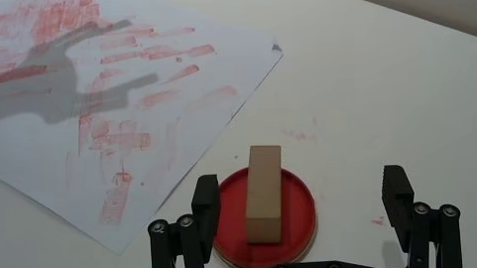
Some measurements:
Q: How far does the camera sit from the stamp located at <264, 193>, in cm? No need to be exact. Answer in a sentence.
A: Looking through the camera, the stamp located at <264, 193> is about 21 cm away.
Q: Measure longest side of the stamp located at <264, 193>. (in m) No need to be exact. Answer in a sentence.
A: The object referred to as the stamp located at <264, 193> is roughly 0.05 m long.
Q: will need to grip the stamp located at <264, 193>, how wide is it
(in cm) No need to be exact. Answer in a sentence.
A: The real width of the stamp located at <264, 193> is roughly 2 cm.
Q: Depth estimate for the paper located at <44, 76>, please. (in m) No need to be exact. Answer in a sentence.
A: Measured from the camera, the paper located at <44, 76> is 0.32 m away.
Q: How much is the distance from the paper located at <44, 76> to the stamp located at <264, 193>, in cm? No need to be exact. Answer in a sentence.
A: The distance separating the paper located at <44, 76> and the stamp located at <264, 193> is roughly 23 cm.
